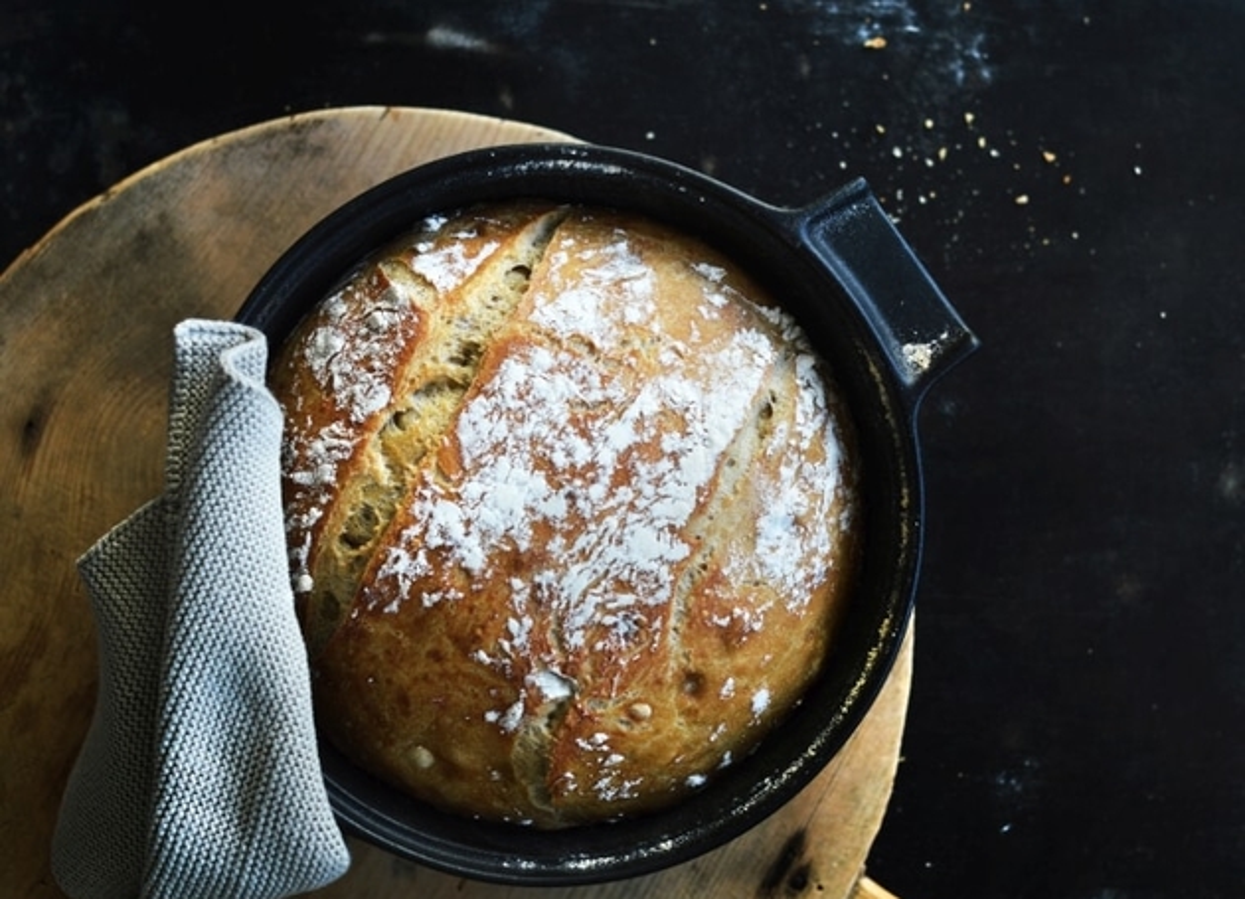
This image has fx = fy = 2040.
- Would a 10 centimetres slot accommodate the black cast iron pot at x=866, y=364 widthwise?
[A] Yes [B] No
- B
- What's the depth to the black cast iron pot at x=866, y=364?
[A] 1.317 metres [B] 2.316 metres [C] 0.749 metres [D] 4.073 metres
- C
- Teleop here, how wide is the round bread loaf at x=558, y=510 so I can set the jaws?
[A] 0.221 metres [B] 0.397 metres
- A
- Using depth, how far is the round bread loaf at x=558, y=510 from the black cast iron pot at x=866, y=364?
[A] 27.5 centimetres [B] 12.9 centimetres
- B
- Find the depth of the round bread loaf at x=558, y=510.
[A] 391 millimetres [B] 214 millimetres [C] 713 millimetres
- C
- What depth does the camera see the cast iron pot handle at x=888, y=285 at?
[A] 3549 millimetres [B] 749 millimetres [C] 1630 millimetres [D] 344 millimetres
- B
